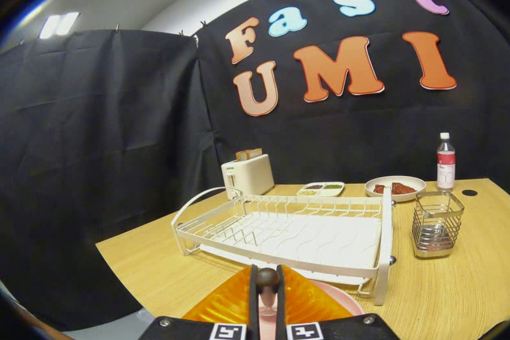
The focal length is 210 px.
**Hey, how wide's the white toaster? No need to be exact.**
7 in, roughly.

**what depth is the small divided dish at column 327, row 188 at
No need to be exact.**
Depth: 27 in.

